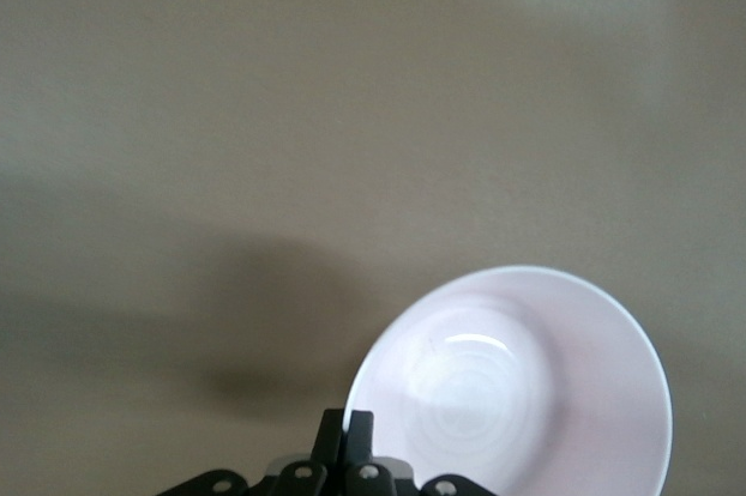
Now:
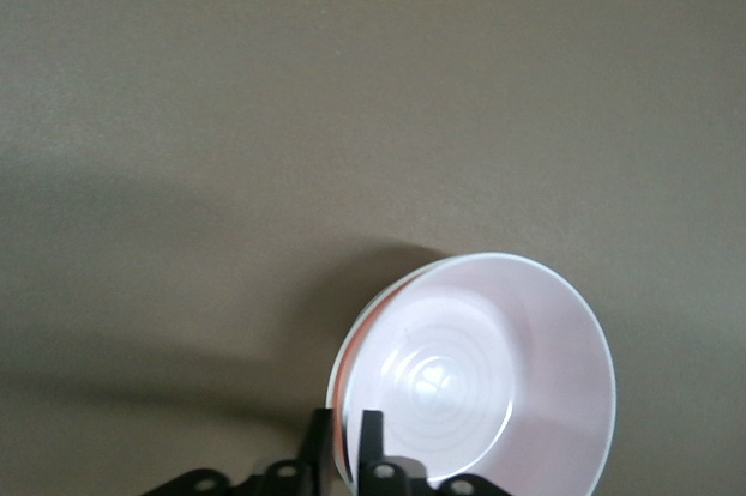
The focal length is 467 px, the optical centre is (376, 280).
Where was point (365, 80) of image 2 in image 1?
[408, 221]
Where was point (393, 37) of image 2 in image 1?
[424, 193]
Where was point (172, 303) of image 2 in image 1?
[296, 369]
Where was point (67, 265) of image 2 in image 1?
[233, 352]
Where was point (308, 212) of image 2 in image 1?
[376, 306]
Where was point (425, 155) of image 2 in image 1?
[446, 263]
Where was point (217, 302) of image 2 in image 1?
[323, 366]
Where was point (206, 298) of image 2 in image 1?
[316, 365]
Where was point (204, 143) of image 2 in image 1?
[312, 270]
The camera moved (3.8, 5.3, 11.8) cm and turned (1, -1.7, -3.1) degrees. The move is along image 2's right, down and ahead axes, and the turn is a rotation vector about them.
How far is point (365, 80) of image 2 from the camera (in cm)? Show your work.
Match in image 1: (408, 221)
Lens distortion: small
Without the rotation = (408, 221) rotated by (-1, 1.7, 3.1) degrees = (425, 231)
Shift in y = 231 - 80 = 151 px
Pixels from centre = 231 - 280 = -49 px
Depth = (focal length · move down - pixels from centre · move ahead) / shift = (467 · 5.3 - (-49) · 11.8) / 151 = (2475.1 - (-578.2)) / 151 = 3053.3 / 151 = 20.2 cm
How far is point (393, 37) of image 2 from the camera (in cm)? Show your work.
Match in image 1: (424, 193)
Lens distortion: small
Without the rotation = (424, 193) rotated by (-1, 1.7, 3.1) degrees = (442, 204)
Shift in y = 204 - 37 = 167 px
Pixels from centre = 204 - 280 = -76 px
Depth = (focal length · move down - pixels from centre · move ahead) / shift = (467 · 5.3 - (-76) · 11.8) / 167 = (2475.1 - (-896.8)) / 167 = 3371.9 / 167 = 20.2 cm
